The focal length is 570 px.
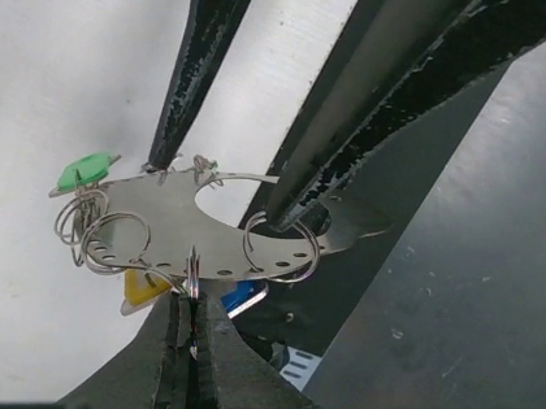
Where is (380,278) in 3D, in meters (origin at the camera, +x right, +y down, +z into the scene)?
(0.089, 0.063, 0.491)

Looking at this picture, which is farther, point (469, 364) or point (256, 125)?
point (469, 364)

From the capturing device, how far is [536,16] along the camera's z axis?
0.091m

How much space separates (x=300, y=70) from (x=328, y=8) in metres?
0.046

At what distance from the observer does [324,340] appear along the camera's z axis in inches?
19.61

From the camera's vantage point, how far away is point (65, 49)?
37.8cm

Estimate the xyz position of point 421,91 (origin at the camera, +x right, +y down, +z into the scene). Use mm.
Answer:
(26, -20, 105)

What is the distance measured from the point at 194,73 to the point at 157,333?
0.054 m

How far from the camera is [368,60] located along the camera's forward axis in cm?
11.2

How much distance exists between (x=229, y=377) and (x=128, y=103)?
0.342 metres

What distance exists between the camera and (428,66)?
10.1cm

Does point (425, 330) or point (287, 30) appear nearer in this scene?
point (287, 30)

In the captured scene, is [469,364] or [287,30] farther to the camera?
[469,364]

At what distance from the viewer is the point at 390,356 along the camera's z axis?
20.45 inches

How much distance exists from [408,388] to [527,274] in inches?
5.75

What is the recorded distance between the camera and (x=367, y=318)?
0.501m

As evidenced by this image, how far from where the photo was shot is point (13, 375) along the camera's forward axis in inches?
17.67
